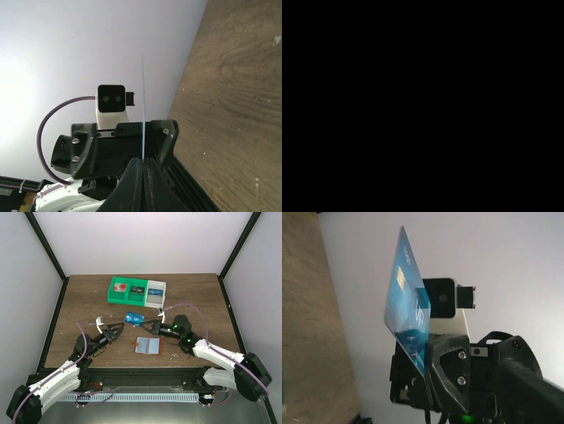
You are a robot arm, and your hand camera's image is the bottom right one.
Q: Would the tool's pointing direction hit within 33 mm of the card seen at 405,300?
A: Yes.
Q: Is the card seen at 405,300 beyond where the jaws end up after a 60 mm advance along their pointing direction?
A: No.
